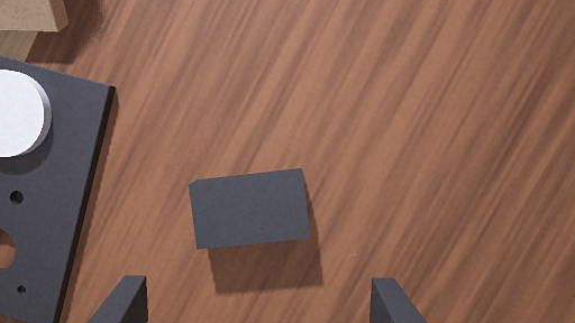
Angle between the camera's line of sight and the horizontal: 85 deg
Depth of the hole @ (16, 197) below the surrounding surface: 6 mm
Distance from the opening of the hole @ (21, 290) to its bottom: 3 mm
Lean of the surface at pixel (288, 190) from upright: 90 deg
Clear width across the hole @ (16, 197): 8 mm
